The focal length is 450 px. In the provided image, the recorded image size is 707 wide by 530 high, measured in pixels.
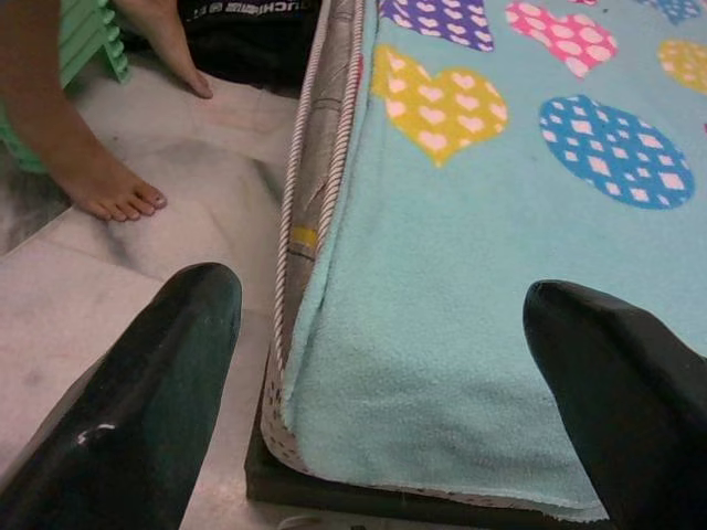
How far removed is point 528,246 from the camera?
0.912ft

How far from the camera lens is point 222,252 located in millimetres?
747

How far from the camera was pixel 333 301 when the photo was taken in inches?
8.80

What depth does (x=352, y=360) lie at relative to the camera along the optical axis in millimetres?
217

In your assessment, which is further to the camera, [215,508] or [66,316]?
[66,316]

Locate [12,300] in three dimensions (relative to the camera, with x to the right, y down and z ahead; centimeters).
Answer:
(-49.5, 5.4, 64.0)

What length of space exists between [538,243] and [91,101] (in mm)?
919

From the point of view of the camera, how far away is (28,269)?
0.670 metres

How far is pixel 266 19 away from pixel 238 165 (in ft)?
1.040

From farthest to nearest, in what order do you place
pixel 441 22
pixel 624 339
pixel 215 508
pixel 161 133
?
pixel 161 133 → pixel 215 508 → pixel 441 22 → pixel 624 339

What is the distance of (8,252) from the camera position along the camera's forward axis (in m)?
0.681

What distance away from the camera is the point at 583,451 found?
8.1 centimetres

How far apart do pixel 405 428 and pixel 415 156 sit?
0.579ft

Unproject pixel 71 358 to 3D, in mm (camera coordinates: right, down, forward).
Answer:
(-392, 130, 609)

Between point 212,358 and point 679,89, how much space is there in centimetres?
55.0

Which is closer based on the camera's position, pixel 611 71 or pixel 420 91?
pixel 420 91

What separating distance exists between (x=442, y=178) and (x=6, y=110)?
595 millimetres

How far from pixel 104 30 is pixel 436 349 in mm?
914

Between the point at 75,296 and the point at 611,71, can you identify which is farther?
the point at 75,296

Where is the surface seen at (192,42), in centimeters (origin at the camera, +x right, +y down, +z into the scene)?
(-35.2, -46.9, 94.9)

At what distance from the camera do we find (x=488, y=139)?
336mm

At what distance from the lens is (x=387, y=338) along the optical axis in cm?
22.2

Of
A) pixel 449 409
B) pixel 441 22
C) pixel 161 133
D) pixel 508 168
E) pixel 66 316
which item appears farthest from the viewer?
pixel 161 133
